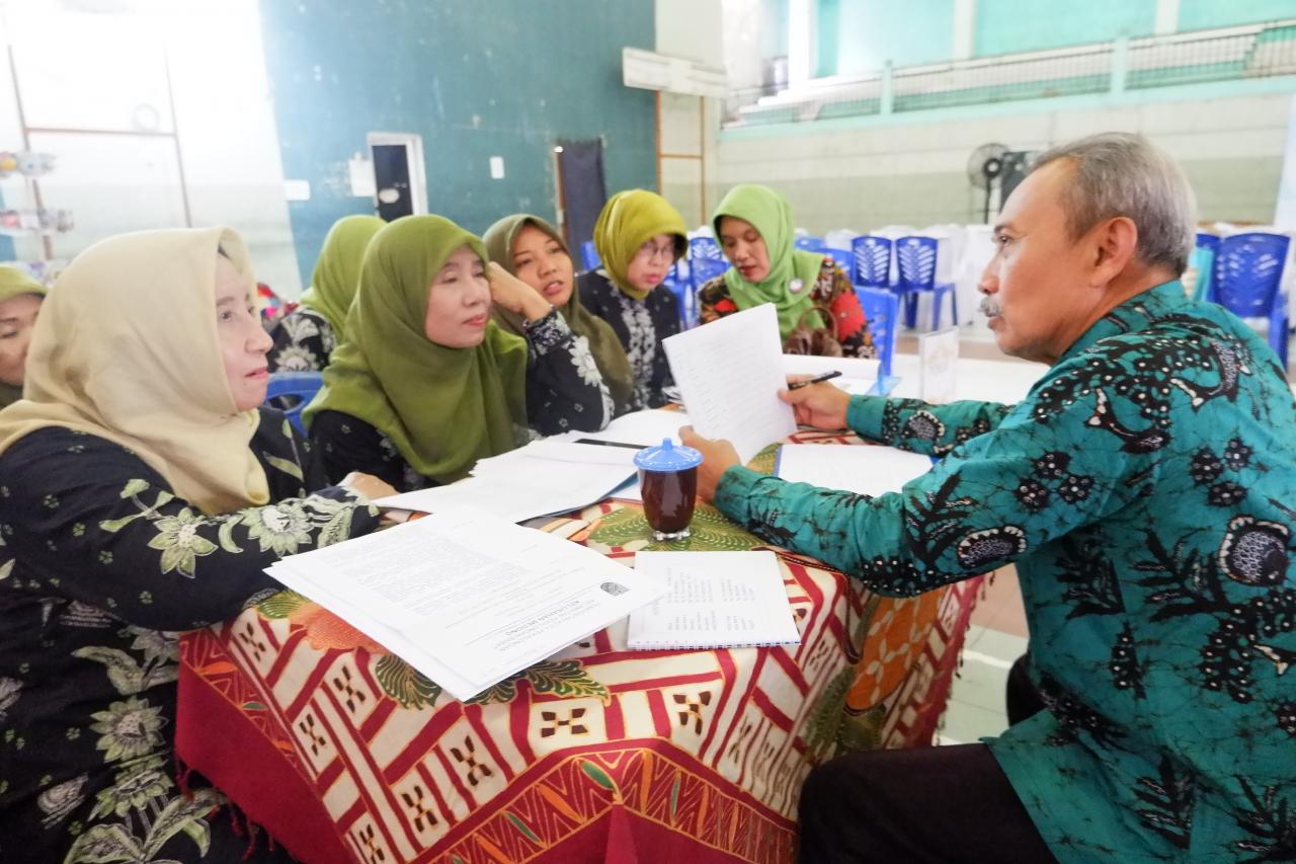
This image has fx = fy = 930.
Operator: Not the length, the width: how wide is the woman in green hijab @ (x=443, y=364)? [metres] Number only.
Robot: 0.443
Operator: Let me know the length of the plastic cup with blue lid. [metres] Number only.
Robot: 0.103
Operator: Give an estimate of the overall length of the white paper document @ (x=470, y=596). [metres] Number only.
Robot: 0.336
